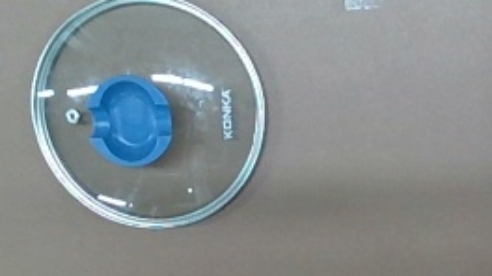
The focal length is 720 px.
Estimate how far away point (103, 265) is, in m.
0.564
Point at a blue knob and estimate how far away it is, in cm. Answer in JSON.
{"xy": [129, 107], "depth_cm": 49.0}
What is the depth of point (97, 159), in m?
0.542
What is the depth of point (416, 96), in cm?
53.3
